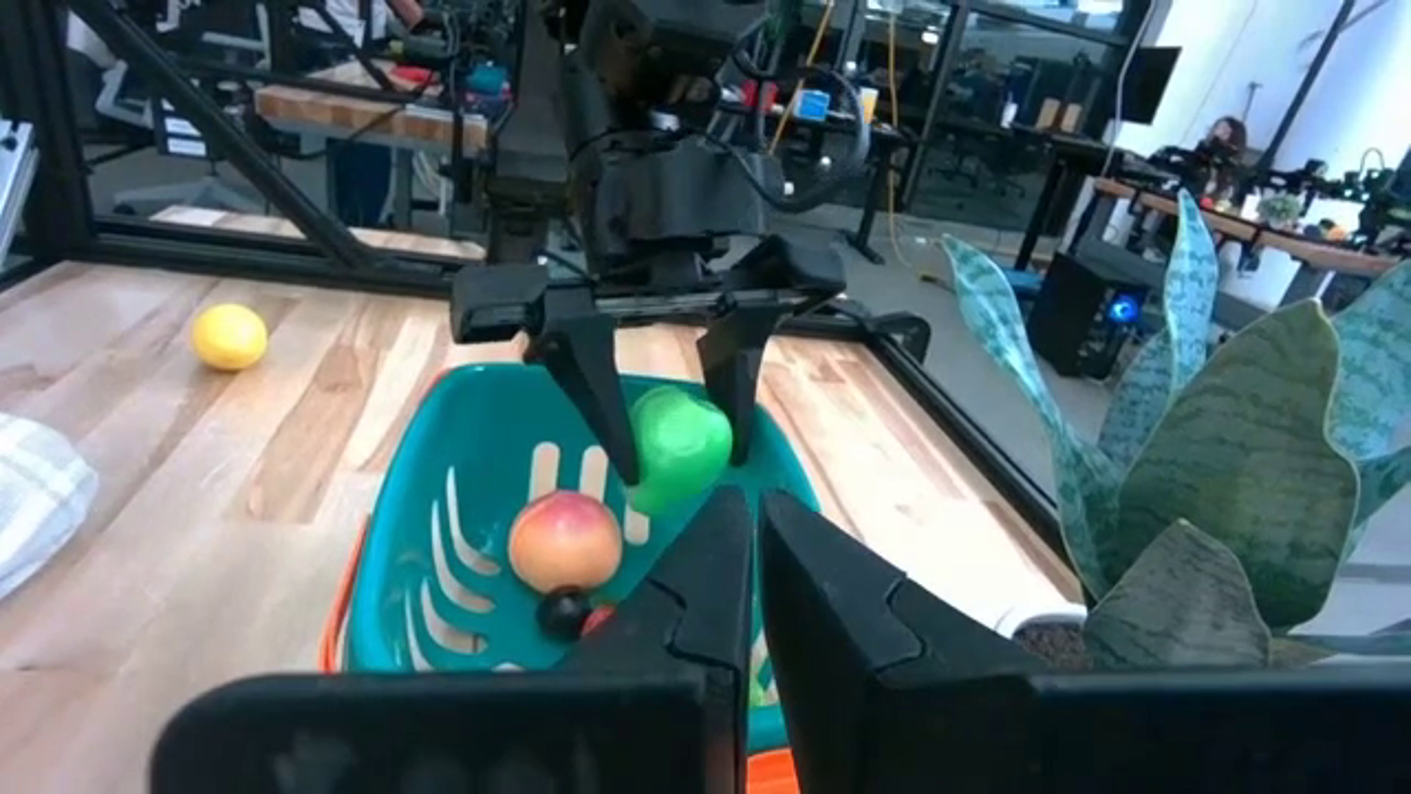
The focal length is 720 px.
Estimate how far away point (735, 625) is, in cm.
6.7
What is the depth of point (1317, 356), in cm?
18.1
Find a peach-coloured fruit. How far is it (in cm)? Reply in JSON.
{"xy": [567, 541], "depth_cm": 38.7}
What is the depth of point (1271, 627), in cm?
26.4
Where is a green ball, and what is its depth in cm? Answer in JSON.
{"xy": [680, 444], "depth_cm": 31.3}
